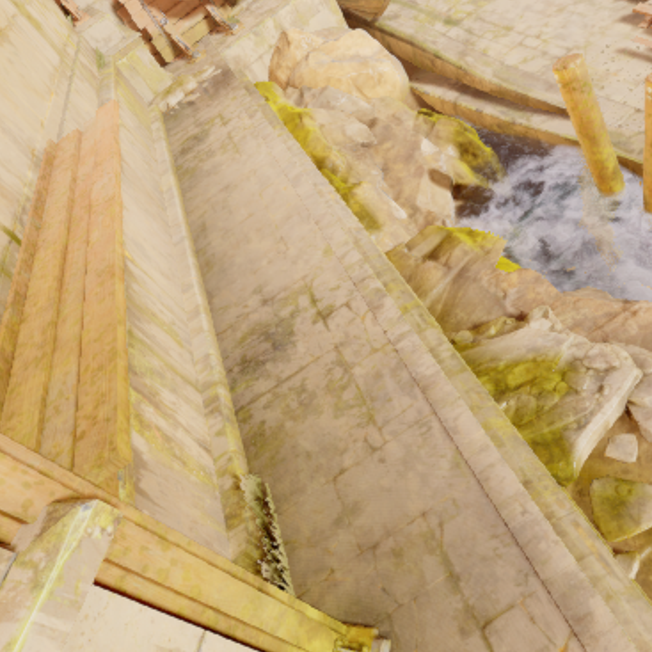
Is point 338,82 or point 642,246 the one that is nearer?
point 642,246

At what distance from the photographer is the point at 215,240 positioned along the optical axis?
22.3 ft

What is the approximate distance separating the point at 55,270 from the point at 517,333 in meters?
3.94

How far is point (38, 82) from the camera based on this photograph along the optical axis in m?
6.83

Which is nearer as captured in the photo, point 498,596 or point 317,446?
point 498,596

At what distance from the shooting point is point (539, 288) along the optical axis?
20.1ft

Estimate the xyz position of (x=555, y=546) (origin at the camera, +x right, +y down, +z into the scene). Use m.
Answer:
(1.19, 1.13, 2.87)

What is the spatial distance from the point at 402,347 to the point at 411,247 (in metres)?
3.77

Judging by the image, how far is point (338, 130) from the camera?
33.1ft

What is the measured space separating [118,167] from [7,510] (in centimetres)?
332

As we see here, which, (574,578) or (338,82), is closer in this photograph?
(574,578)

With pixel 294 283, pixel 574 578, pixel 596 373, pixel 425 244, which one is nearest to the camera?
pixel 574 578

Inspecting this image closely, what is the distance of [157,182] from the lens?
8.07 m

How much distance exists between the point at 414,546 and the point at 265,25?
463 inches

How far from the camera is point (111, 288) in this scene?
308cm

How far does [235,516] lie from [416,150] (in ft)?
24.9

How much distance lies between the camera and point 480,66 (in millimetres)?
10437

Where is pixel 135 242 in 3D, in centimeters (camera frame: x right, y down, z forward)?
(-182, -82, 569)

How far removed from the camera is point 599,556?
3.12 m

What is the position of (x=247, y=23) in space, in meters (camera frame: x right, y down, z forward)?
(-1.67, -6.68, 12.50)

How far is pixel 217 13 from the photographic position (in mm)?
12944

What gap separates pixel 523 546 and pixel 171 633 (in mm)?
1799

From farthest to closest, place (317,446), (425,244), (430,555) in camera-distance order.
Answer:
1. (425,244)
2. (317,446)
3. (430,555)
